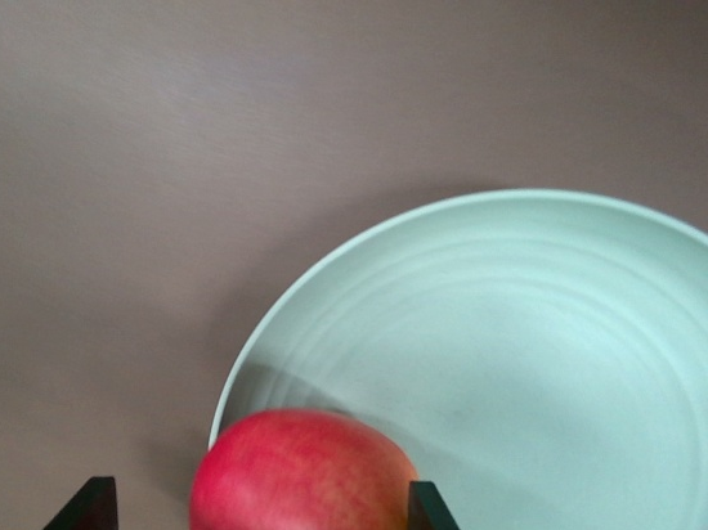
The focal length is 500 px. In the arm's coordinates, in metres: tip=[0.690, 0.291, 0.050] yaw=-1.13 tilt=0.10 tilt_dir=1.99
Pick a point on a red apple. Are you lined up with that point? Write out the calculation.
Red apple: pixel (301, 515)
Where the gripper would land: (266, 491)
Error right in the image ~ 0.013 m
Error up in the image ~ 0.002 m
Image right, in the arm's axes = (cos(yaw), sin(yaw)) = (cos(-1.13), sin(-1.13)) = (0.427, -0.904)
Image up, in the arm's axes = (-sin(yaw), cos(yaw)) = (0.904, 0.427)
Move = error right * image right + error up * image up = 0.013 * (0.427, -0.904) + 0.002 * (0.904, 0.427) = (0.007, -0.011) m
Goal = tip + move = (0.690, 0.291) + (0.007, -0.011) = (0.697, 0.280) m
Length of the move = sqrt(0.007**2 + (-0.011)**2) = 0.013 m
Lined up (within 0.02 m)? 0.013 < 0.02, so yes
